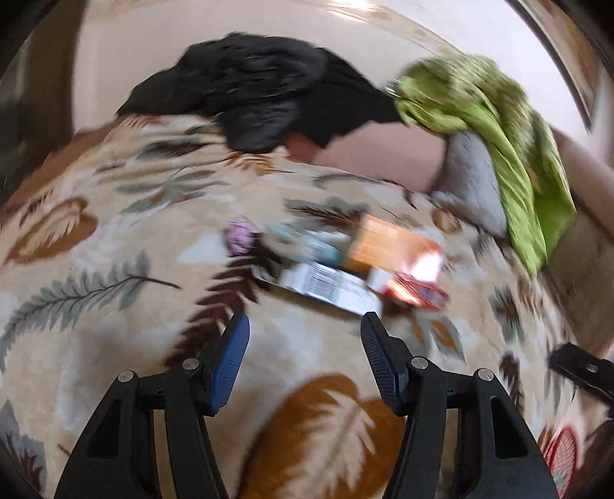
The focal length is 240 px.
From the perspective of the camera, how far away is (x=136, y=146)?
12.93 inches

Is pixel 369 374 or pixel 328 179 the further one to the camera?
pixel 328 179

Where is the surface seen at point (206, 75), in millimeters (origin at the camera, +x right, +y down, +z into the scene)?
(-223, -405, 381)

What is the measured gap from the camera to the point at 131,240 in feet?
0.62

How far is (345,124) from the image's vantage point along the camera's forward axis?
500 millimetres

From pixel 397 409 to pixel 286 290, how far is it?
0.17 metres

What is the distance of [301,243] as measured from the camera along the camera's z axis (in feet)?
0.64

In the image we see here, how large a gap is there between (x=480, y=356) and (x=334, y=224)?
27.2 centimetres

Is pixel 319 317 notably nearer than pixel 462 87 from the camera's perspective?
Yes

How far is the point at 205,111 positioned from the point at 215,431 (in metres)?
0.55

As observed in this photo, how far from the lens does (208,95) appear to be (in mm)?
387

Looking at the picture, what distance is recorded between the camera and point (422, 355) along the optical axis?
0.665 feet

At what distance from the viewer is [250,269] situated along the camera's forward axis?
0.23 m

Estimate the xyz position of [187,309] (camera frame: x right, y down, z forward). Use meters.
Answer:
(-0.097, 0.044, 0.173)

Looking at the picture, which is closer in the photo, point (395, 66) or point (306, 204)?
point (306, 204)

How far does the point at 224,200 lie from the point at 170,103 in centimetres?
36.7

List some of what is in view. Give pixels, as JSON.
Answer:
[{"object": "bluish wrapper", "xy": [307, 239]}]

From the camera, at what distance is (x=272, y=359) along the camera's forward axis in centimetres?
16.9
